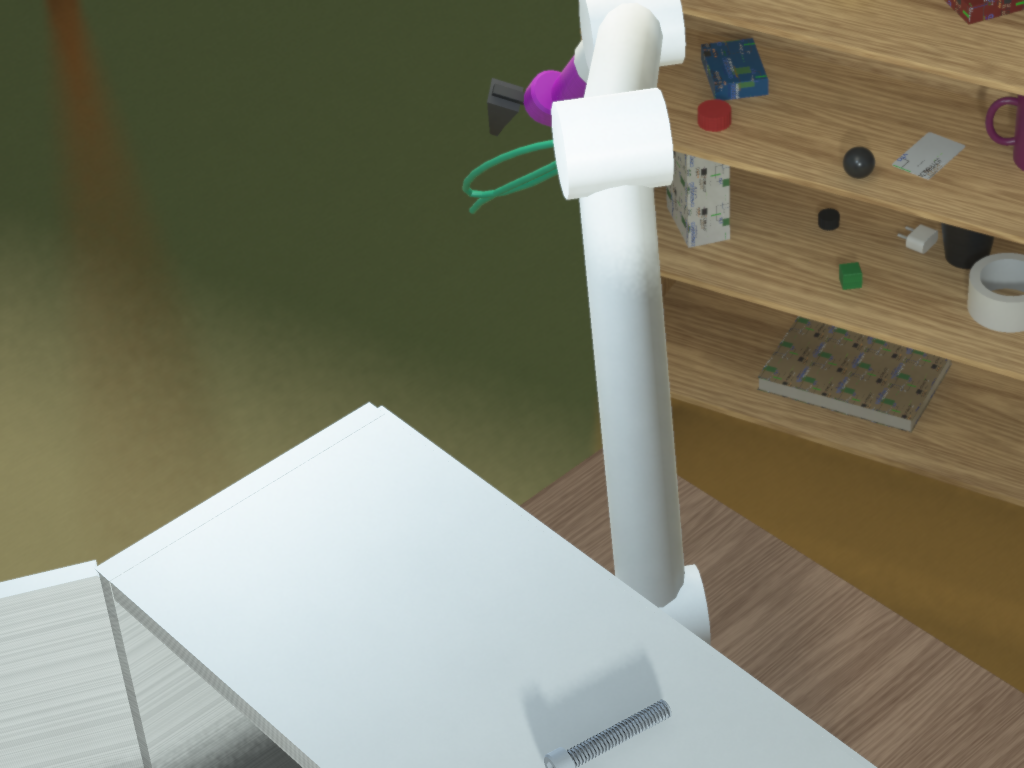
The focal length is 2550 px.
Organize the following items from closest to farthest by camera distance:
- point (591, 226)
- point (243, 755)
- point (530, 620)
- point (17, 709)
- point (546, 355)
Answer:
point (530, 620) → point (17, 709) → point (243, 755) → point (591, 226) → point (546, 355)

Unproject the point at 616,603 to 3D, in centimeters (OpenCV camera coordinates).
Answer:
(5.4, 11.4, 131.9)

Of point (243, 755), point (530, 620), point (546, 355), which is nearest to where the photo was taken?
point (530, 620)

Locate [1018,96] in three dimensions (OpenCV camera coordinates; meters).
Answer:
(0.611, -0.347, 3.069)

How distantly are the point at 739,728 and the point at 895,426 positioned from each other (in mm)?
2179

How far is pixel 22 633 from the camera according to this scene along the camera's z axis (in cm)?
136.8

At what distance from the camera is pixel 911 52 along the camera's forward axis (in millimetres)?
2952

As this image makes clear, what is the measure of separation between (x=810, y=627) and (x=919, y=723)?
139 mm

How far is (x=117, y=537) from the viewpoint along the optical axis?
131.24 inches

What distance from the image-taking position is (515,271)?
12.182 ft

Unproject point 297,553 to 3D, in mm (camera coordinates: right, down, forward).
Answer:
(-115, 91, 1362)

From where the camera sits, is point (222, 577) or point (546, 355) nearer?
point (222, 577)

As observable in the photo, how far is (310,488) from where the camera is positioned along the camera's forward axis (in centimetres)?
140.1

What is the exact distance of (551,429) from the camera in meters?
3.443

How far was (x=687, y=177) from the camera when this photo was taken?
3.300m

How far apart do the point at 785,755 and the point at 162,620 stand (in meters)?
0.334

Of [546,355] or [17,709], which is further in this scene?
[546,355]

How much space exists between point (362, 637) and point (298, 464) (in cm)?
14.1

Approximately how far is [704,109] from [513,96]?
3.416 ft

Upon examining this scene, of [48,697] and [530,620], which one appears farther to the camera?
[48,697]

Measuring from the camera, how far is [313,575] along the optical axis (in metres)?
1.349

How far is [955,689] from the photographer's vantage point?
6.933 ft

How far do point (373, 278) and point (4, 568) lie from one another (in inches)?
28.88
